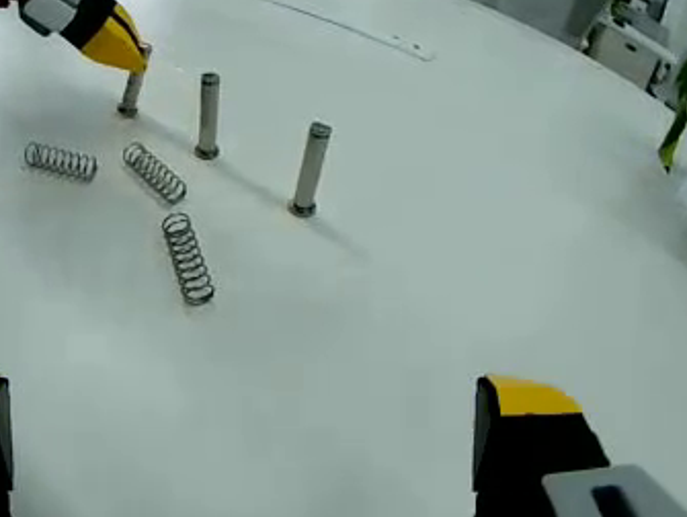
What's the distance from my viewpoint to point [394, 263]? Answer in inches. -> 9.9 in
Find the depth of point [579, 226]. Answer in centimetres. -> 33.0 cm
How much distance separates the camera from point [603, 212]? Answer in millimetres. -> 358 mm
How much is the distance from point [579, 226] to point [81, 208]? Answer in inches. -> 14.6 in
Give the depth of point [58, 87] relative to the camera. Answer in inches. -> 11.5 in
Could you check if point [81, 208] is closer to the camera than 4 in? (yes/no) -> no
